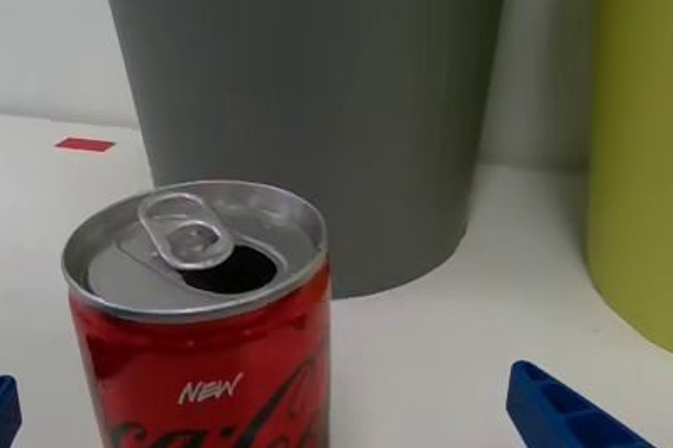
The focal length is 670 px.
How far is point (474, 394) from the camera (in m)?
0.233
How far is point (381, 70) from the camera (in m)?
0.243
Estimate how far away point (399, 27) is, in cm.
23.7
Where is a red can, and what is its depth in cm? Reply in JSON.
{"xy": [207, 347], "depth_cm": 11.3}
